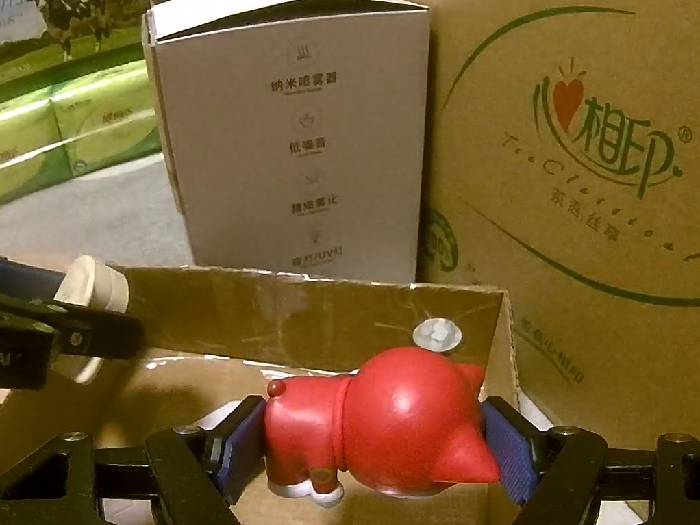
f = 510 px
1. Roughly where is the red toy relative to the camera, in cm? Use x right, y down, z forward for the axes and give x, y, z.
(0.6, 3.2, 11.5)
